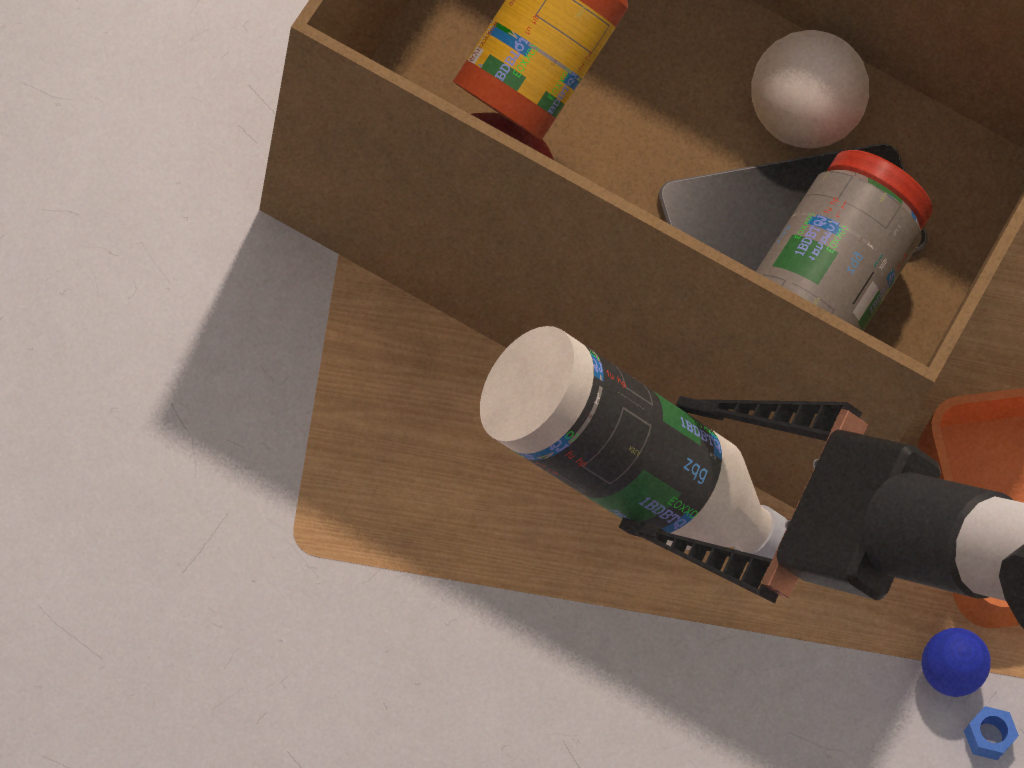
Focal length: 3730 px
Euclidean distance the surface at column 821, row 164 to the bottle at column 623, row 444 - 0.43 metres.
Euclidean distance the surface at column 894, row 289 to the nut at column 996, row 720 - 0.28 metres.
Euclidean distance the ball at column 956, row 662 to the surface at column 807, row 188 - 0.32 metres.
